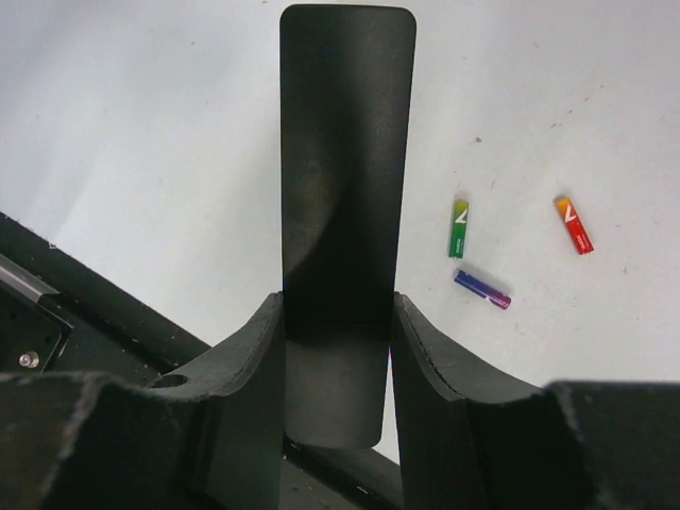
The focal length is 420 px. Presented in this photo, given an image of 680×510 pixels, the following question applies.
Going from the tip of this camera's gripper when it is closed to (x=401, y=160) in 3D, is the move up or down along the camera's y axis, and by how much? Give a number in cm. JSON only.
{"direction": "up", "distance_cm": 4.6}

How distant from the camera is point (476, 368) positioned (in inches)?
3.26

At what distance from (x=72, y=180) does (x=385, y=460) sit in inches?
14.06

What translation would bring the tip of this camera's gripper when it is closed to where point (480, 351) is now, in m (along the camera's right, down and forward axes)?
(0.103, 0.053, 0.160)

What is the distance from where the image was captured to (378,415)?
15.5cm

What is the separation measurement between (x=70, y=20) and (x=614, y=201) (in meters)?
0.49

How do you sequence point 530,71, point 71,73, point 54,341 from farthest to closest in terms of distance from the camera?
1. point 71,73
2. point 54,341
3. point 530,71

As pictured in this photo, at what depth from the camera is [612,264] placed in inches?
11.85

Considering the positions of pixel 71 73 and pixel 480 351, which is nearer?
pixel 480 351

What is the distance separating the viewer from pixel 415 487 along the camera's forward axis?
0.301ft

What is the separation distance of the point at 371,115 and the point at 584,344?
0.27 m

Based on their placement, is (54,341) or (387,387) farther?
(54,341)

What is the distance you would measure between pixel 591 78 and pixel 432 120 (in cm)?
12.2

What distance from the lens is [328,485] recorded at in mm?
318

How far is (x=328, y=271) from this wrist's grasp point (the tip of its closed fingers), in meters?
0.02

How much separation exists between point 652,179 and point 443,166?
0.15 m

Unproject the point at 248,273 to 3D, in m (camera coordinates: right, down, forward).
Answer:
(-0.079, 0.013, 0.340)

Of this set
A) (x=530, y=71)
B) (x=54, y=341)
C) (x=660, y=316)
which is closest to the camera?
(x=660, y=316)

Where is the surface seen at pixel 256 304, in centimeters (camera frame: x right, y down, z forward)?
(-7.1, 3.8, 33.7)

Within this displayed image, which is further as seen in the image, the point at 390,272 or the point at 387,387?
the point at 387,387

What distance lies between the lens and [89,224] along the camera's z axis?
0.36 meters

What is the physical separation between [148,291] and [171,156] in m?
0.12

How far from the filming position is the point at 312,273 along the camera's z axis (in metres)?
0.14

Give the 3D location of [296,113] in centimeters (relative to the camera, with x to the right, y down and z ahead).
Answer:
(-1.4, -4.3, 12.3)

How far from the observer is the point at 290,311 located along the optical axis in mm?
139

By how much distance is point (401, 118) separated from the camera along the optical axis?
12.3 centimetres

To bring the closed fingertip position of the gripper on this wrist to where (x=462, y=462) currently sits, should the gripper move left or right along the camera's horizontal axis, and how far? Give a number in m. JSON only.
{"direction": "right", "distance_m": 0.018}
